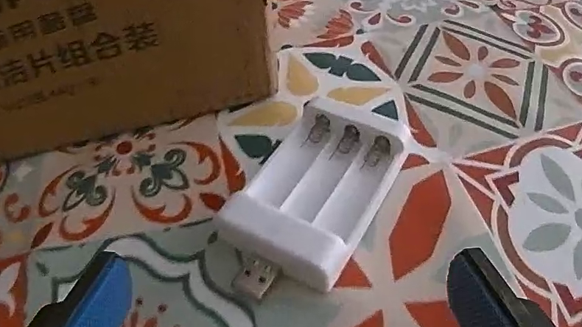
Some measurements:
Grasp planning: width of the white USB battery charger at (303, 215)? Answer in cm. Probably around 4.6cm.
